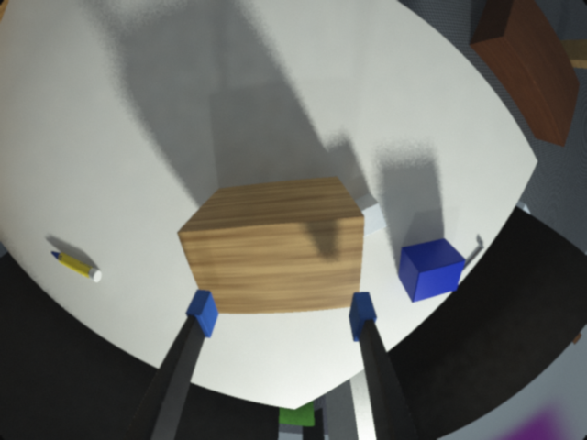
Query: Tell me how far into the scene the hex key at (475,255) sits, measured from the camera.
1. 0.10 metres 2. 0.19 metres
Result: 2
Query: How far from the camera would you say the block at (277,247) is?
1. 0.54 metres 2. 0.11 metres 3. 0.18 metres 4. 0.31 metres
Result: 2
Query: Tell me which of the cube at (371,214) and the surface at (80,357) is more distant from the lens.
1. the cube at (371,214) 2. the surface at (80,357)
Result: 2
Query: The surface at (375,85) or the marker at (78,266): which one is farther away from the camera?
1. the surface at (375,85) 2. the marker at (78,266)
Result: 2
Query: How far into the scene is the surface at (433,300), counting from the camera?
1. 0.46 metres 2. 0.22 metres
Result: 2
Query: Does the surface at (493,360) appear closer to the camera than the surface at (176,172) in this picture?
1. Yes 2. No
Result: 2
